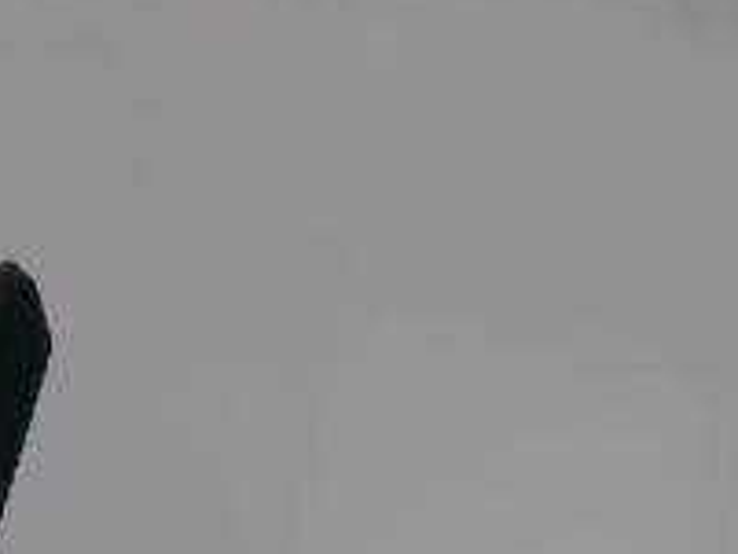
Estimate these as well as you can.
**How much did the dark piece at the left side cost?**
I can't tell its price from a photo.

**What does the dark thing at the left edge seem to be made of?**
Possibly plastic or rubber, but it's unclear

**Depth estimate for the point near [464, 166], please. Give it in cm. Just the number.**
38.2

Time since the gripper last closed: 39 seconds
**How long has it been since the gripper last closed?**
It has been 39 seconds since the gripper last closed.

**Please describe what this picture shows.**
A plain, blurry grey surface fills nearly the whole view, with part of a dark, pointed shape, probably the gripper's finger, at the left edge.

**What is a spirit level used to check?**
Whether a surface is level or plumb

